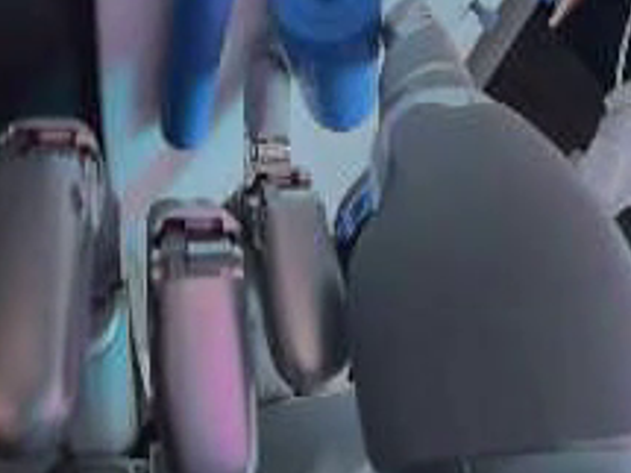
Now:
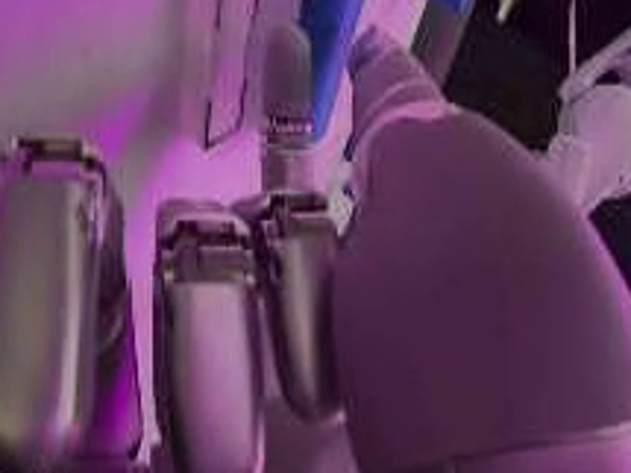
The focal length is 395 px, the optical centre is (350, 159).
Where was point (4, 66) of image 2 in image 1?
out of view
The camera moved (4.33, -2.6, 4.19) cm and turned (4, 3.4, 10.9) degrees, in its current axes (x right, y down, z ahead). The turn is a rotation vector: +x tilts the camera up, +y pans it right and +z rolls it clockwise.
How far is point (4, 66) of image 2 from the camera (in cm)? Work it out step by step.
In image 1: out of view, so can't triangulate
Depth ≈ 6.8 cm
